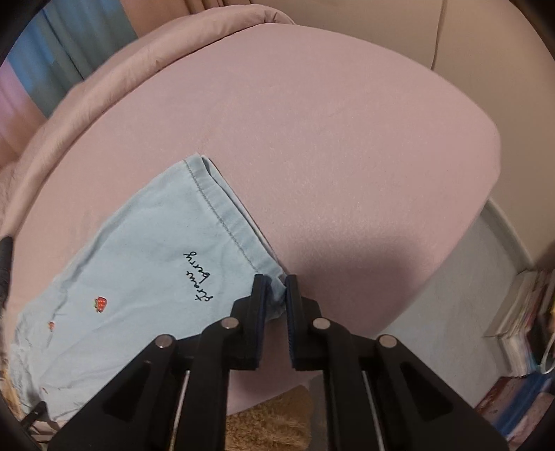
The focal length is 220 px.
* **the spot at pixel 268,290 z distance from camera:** 4.5 in
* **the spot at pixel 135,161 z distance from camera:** 9.1 in
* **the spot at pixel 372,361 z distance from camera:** 2.5 in
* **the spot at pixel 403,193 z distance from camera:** 5.9 in
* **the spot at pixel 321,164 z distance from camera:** 6.9 in
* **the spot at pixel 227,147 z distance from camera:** 8.0 in
